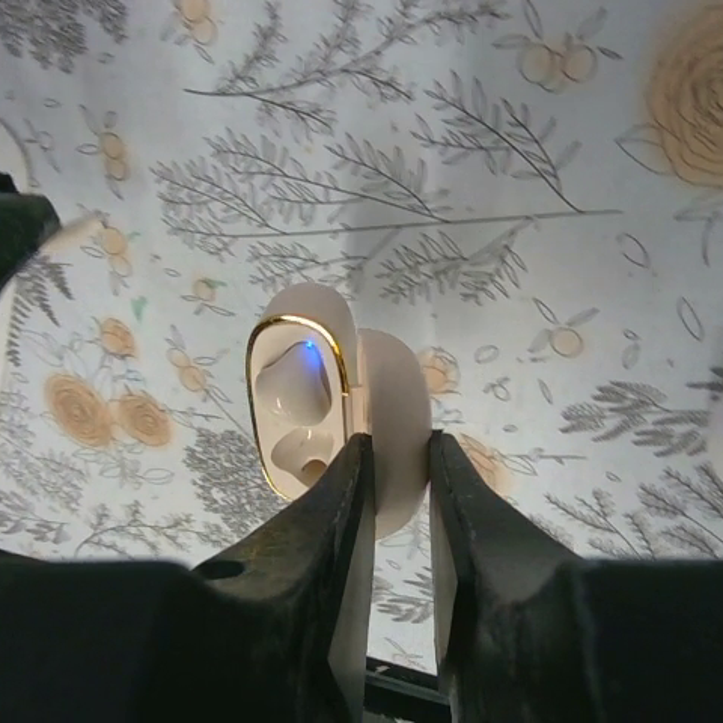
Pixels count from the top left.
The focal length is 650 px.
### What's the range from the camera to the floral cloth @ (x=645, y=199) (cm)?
I'd estimate 16.8 centimetres.

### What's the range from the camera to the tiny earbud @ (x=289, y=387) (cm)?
I'd estimate 14.3 centimetres.

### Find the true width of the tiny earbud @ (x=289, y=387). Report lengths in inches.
I'd estimate 0.6 inches.

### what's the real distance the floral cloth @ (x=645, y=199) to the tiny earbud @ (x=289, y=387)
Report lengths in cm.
I'd say 10.3 centimetres.

